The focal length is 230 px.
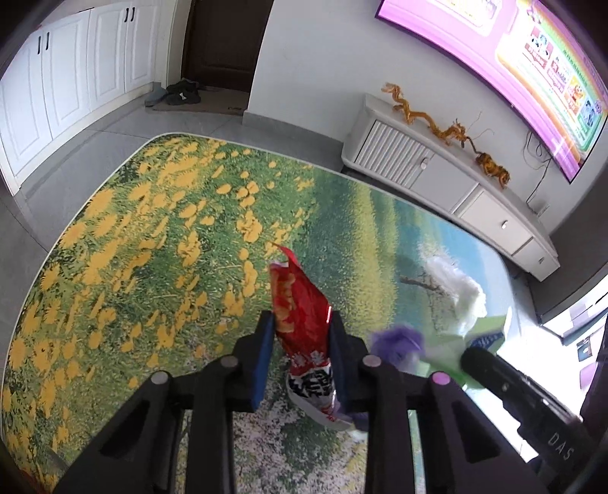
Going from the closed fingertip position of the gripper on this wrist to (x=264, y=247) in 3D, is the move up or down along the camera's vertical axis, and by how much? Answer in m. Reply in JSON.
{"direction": "up", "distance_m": 0.042}

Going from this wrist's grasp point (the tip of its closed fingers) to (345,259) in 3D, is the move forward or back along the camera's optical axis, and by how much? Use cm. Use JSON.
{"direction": "forward", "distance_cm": 7.2}

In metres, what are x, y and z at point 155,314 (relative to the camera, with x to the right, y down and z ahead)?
(-0.099, 0.040, 0.134)

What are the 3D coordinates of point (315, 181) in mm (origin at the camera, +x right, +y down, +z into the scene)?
(17, -85, 255)

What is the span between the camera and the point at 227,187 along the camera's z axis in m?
0.22

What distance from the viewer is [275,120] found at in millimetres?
1152

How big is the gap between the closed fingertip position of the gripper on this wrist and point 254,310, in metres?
0.04

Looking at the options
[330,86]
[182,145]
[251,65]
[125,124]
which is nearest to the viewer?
[182,145]

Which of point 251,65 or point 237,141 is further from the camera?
point 251,65

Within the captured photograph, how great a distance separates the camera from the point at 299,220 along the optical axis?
0.702ft

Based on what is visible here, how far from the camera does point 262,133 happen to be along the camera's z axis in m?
1.17

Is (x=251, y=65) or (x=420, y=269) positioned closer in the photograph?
(x=420, y=269)

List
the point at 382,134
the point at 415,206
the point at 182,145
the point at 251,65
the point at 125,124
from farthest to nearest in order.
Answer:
the point at 251,65
the point at 125,124
the point at 382,134
the point at 415,206
the point at 182,145

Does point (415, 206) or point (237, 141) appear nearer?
point (415, 206)

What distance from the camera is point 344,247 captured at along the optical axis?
8.25 inches

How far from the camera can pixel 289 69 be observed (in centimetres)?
90.4

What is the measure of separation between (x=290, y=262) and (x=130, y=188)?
0.20 m

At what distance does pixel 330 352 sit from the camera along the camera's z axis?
3.93 inches

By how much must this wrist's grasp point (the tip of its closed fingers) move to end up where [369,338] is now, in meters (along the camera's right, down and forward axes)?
(0.053, 0.028, 0.035)

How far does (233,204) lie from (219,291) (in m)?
0.09

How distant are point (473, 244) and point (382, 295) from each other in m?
0.22

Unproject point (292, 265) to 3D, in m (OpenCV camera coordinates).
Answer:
(-0.004, 0.005, 0.118)

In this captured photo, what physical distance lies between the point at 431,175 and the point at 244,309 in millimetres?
1037

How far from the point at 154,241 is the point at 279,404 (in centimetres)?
15.4

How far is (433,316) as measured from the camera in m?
0.19

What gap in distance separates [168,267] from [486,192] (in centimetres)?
124.3

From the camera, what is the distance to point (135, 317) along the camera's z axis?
12.8 cm
